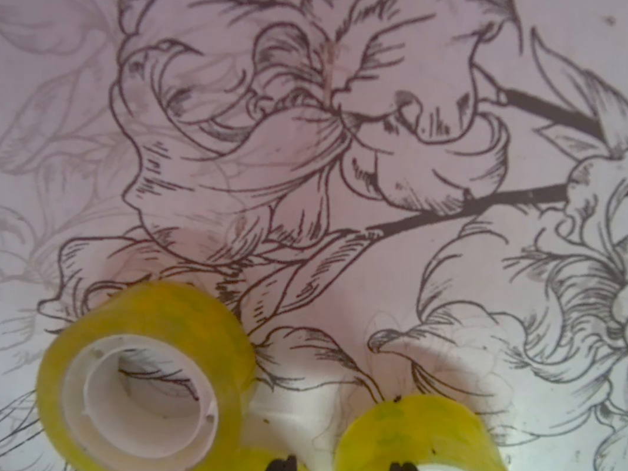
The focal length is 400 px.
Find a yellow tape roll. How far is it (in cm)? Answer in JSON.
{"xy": [141, 426], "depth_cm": 10.1}
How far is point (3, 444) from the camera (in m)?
0.111
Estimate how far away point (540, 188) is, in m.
0.093
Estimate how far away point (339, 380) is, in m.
0.106
